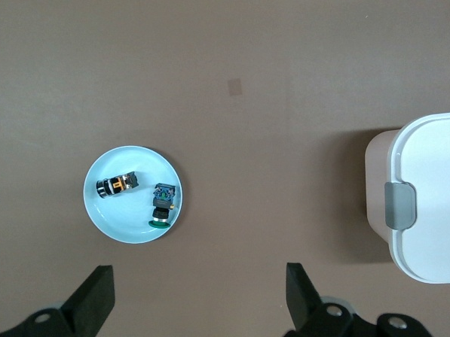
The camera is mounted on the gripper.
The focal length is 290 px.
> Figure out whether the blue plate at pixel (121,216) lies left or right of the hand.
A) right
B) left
B) left
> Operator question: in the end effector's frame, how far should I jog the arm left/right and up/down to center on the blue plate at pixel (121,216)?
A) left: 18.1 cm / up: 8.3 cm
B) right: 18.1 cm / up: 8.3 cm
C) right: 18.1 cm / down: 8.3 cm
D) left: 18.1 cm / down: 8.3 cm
D) left: 18.1 cm / down: 8.3 cm
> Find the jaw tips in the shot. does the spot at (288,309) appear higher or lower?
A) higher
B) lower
B) lower
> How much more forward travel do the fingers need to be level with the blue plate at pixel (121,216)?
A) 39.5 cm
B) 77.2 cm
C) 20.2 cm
A) 39.5 cm
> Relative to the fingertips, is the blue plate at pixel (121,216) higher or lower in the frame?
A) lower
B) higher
B) higher
